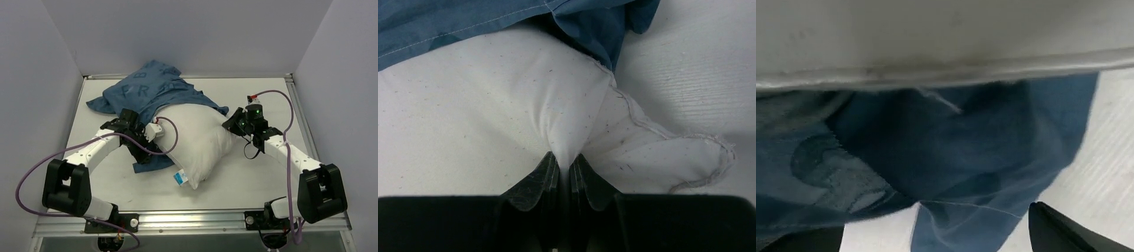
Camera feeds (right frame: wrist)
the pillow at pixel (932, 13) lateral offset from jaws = Left: 0.1 inches.
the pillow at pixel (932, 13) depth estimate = 6.2 inches.
